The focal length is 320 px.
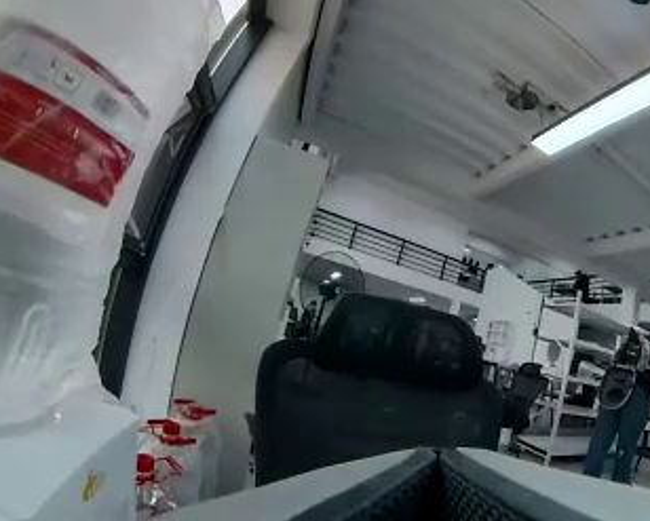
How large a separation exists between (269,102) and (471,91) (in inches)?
57.24

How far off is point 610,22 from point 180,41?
6.822ft

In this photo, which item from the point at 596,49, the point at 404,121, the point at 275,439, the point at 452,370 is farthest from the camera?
the point at 404,121

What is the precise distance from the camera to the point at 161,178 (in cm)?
160.4

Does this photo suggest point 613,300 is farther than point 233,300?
Yes

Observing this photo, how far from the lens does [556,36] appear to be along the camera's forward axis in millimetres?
1349

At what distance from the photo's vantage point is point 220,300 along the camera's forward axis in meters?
1.61

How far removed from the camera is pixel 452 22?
5.398 feet

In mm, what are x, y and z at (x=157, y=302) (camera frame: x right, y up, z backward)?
(-821, -187, -1573)

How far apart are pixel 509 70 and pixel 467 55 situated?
303mm

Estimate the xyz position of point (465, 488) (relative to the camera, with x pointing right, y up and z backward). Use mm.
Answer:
(37, -68, -74)

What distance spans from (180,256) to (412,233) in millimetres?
3846

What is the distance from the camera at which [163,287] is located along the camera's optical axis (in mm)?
1587

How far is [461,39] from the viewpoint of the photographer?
5.673 ft

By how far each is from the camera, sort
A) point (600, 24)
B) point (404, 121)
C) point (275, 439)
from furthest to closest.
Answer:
1. point (404, 121)
2. point (600, 24)
3. point (275, 439)

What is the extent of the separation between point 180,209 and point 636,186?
11.617ft

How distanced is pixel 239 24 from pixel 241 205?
1.14 metres

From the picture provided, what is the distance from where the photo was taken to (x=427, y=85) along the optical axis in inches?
88.78

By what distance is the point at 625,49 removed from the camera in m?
1.13

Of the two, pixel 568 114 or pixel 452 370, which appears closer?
pixel 452 370

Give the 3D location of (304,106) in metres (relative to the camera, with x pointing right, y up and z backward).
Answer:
(-0.225, 1.350, -2.804)

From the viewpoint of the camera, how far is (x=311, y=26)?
1.79m

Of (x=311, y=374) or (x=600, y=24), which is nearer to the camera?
(x=311, y=374)
